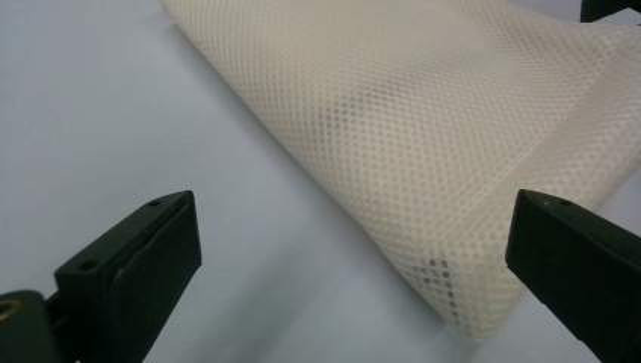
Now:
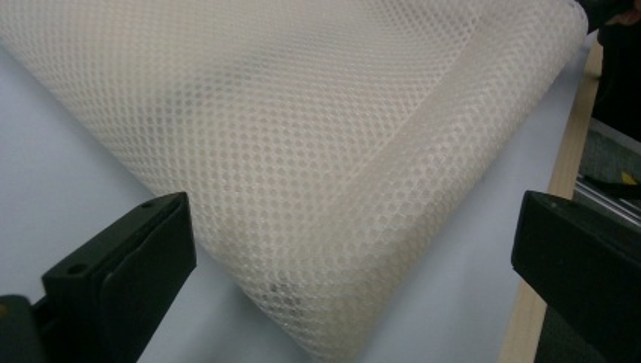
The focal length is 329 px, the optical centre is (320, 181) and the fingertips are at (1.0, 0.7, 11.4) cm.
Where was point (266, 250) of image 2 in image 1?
[428, 231]
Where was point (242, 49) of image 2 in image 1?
[392, 66]
